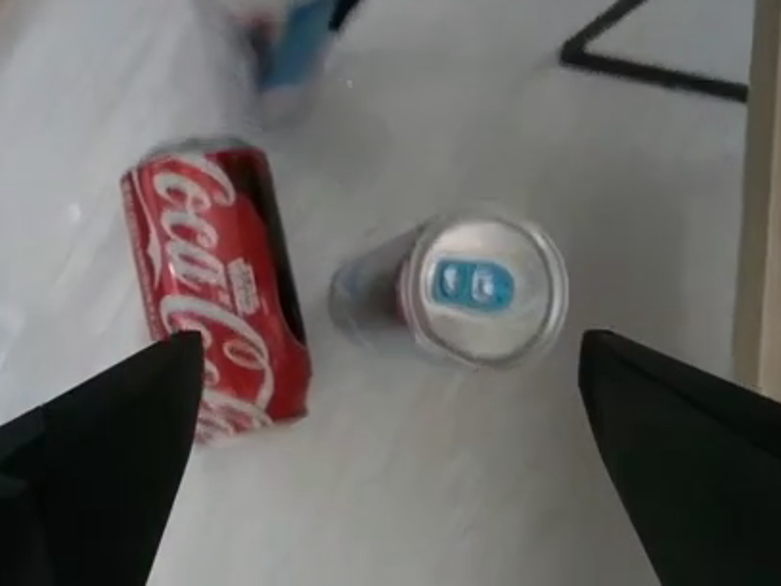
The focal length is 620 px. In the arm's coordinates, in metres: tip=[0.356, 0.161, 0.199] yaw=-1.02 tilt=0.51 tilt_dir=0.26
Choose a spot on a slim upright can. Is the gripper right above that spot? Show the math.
Slim upright can: pixel (471, 288)
Spot straight below the gripper: (298, 341)
Gap right in the image ≈ 0.045 m
Gap up in the image ≈ 0.017 m
Image right, in the arm's axes = (cos(yaw), sin(yaw)) = (cos(-1.02), sin(-1.02)) = (0.523, -0.852)
Image up, in the arm's axes = (-sin(yaw), cos(yaw)) = (0.852, 0.523)
Move = gap right × image right + gap up × image up = 0.045 × (0.523, -0.852) + 0.017 × (0.852, 0.523) = (0.038, -0.029) m
New position = tip + move = (0.356, 0.161) + (0.038, -0.029) = (0.394, 0.132) m
Distance to move = √(0.038² + (-0.029)²) = 0.048 m
Lined up (within 0.02 m)? 0.048 ≥ 0.02, so no
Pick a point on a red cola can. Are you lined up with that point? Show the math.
Red cola can: pixel (213, 288)
Spot straight below the gripper: (298, 341)
Gap right in the image ≈ -0.034 m
Gap up in the image ≈ 0.021 m
Image right, in the arm's axes = (cos(yaw), sin(yaw)) = (cos(-1.02), sin(-1.02)) = (0.523, -0.852)
Image up, in the arm's axes = (-sin(yaw), cos(yaw)) = (0.852, 0.523)
Move = gap right × image right + gap up × image up = -0.034 × (0.523, -0.852) + 0.021 × (0.852, 0.523) = (0.000, 0.040) m
New position = tip + move = (0.356, 0.161) + (0.000, 0.040) = (0.356, 0.201) m
Distance to move = √(0.000² + 0.040²) = 0.040 m
Lined up (within 0.02 m)? 0.040 ≥ 0.02, so no
